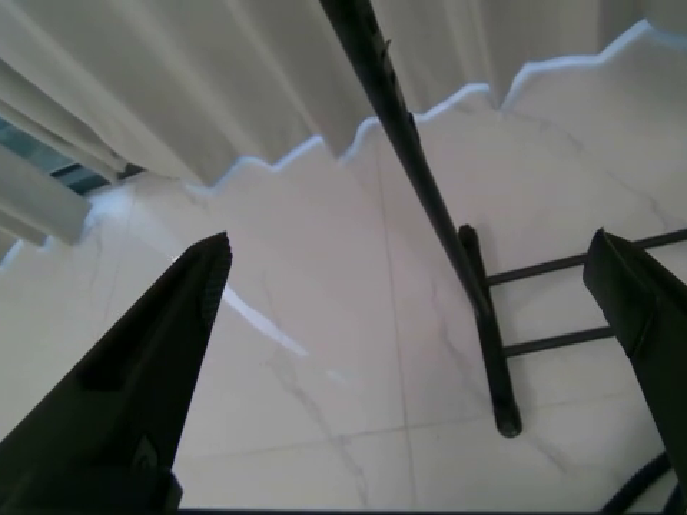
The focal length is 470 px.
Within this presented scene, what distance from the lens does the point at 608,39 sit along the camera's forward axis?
995mm

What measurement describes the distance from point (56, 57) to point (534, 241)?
3.545 ft

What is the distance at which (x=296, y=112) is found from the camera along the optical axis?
1171mm

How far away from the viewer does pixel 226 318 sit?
3.564 feet

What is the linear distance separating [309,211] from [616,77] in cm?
75.6

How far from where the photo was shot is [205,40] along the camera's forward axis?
3.302 ft

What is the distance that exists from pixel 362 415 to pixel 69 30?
3.184ft

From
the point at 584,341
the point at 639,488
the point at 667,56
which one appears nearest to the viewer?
the point at 639,488

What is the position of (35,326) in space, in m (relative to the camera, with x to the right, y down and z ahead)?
(-0.870, 0.197, 1.356)

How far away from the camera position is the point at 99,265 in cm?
137.9

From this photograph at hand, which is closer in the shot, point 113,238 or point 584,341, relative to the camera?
point 584,341

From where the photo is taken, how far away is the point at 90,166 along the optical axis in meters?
1.408

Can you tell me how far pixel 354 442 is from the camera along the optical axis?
844 mm

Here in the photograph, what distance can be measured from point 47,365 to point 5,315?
308 millimetres

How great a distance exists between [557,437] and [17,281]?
1.570 metres

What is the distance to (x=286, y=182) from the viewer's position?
48.74 inches

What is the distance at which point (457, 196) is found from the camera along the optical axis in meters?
1.007

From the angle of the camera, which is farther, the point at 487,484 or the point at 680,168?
the point at 680,168

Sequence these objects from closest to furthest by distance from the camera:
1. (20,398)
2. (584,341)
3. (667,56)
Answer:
(584,341) → (667,56) → (20,398)

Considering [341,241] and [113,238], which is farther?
[113,238]

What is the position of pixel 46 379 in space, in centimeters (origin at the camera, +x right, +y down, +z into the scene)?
(-76.4, 31.7, 123.5)

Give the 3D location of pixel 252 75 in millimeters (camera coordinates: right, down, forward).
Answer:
(-206, -418, 1077)

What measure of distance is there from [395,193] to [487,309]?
0.397m
